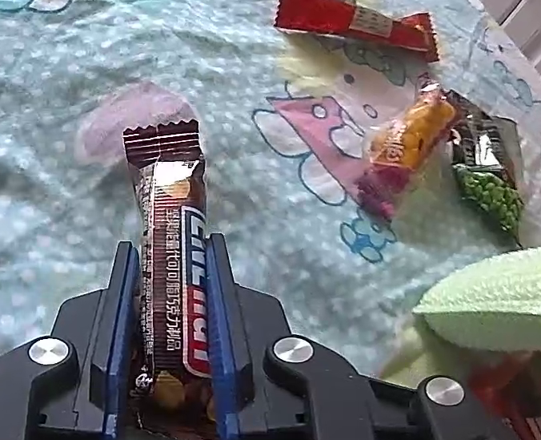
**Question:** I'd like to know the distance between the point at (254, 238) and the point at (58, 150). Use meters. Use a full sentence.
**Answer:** The vector from the point at (254, 238) to the point at (58, 150) has a length of 0.063 meters.

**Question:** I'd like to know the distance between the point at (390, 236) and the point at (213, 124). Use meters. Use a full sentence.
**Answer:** The vector from the point at (390, 236) to the point at (213, 124) has a length of 0.078 meters.

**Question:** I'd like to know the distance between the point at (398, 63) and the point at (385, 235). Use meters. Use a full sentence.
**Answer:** The vector from the point at (398, 63) to the point at (385, 235) has a length of 0.115 meters.

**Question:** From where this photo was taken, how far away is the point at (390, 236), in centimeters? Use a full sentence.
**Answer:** In camera coordinates, the point at (390, 236) has a depth of 18.1 centimeters.

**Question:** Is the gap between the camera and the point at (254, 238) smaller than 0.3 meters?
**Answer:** yes

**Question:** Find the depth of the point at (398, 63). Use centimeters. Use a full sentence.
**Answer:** The point at (398, 63) is at a depth of 25.0 centimeters.

